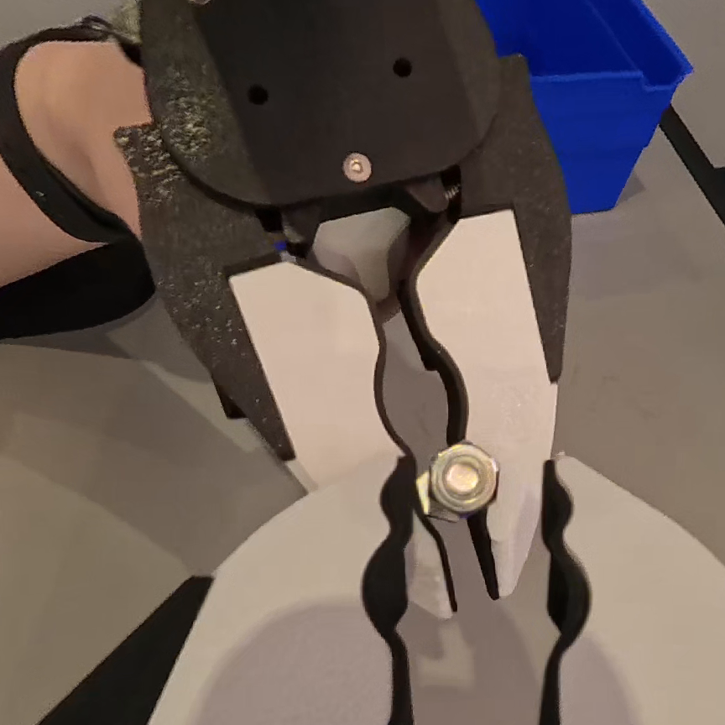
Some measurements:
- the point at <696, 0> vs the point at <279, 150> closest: The point at <279, 150>
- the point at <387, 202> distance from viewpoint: 6.8 inches
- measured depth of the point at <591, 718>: 2.5 inches
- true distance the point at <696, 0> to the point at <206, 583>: 31.2 inches
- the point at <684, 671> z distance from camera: 2.7 inches
